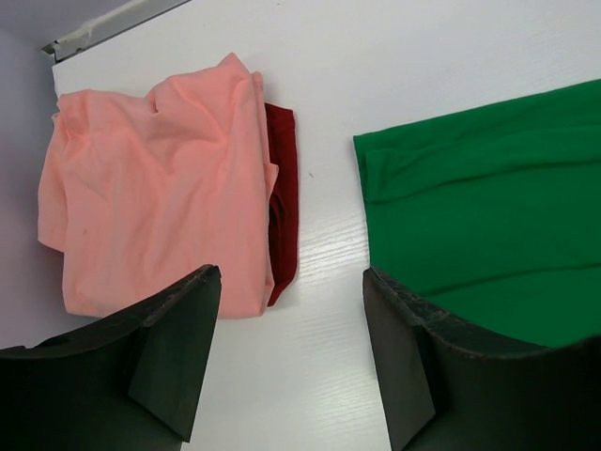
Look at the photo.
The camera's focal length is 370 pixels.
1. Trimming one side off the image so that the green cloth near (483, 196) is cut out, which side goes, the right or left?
Right.
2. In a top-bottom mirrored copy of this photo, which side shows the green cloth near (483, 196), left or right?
Right.
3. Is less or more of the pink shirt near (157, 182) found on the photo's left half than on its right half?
More.
